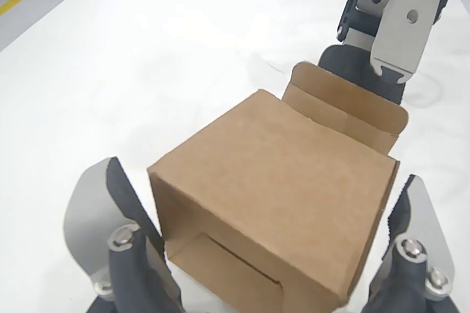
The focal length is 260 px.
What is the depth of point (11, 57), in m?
0.253
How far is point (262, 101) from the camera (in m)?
0.127
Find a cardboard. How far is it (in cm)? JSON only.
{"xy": [271, 203], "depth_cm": 8.9}
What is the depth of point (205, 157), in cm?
9.8
